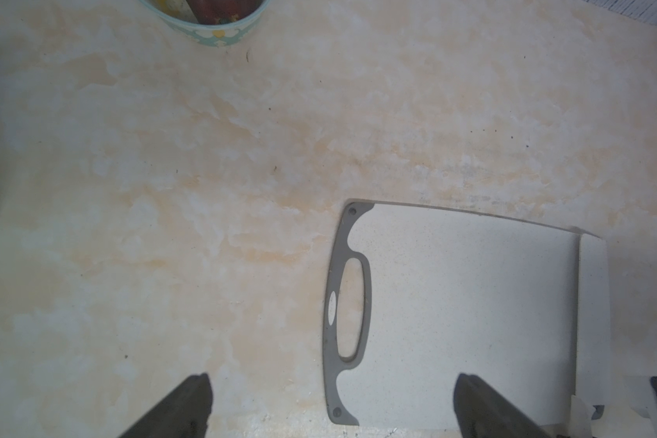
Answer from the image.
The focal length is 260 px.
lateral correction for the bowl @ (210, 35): left
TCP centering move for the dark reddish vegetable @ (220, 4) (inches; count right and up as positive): (-3.0, +5.5)
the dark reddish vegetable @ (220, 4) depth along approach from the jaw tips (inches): 7.3
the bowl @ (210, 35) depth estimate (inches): 8.0
